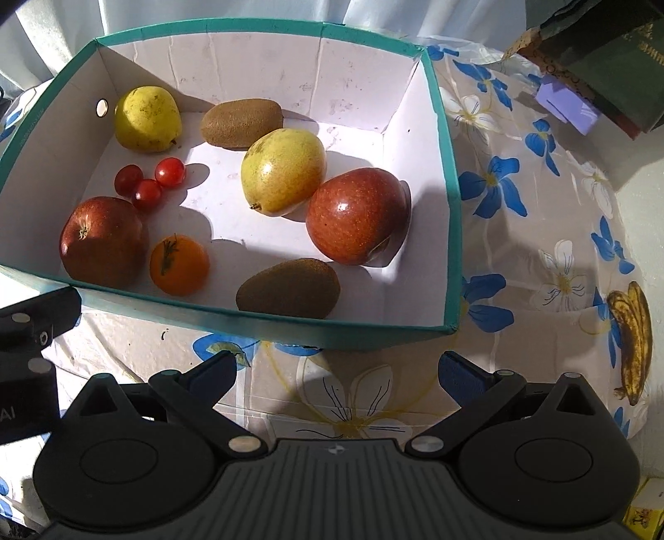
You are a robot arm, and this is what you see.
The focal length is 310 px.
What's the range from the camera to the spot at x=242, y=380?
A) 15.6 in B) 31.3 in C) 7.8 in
C)
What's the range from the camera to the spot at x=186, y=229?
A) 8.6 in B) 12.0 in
A)
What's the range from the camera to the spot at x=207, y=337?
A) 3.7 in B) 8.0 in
B)
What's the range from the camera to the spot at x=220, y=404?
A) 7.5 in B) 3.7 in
A)
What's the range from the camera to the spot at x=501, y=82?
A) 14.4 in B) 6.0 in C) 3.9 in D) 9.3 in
A)
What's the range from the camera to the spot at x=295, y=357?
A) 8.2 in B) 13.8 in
A)
